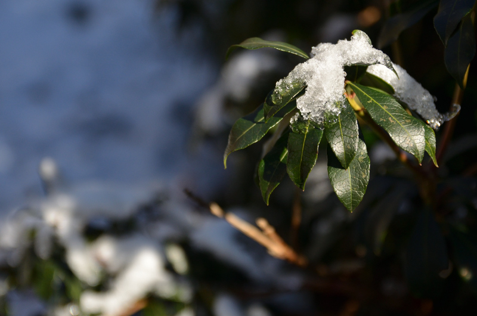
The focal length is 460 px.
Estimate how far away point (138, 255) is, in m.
0.44
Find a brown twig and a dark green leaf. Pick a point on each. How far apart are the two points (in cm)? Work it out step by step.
Brown twig: at (256, 232), depth: about 34.6 cm
Dark green leaf: at (426, 257), depth: about 31.2 cm
Difference across the image: about 11.4 cm
Depth difference = 34.6 - 31.2 = 3.4 cm
Distance = sqrt(difference across the image^2 + depth difference^2) = sqrt(11.4^2 + 3.4^2) = 11.9 cm
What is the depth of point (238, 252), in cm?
45.9
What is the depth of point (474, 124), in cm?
42.5
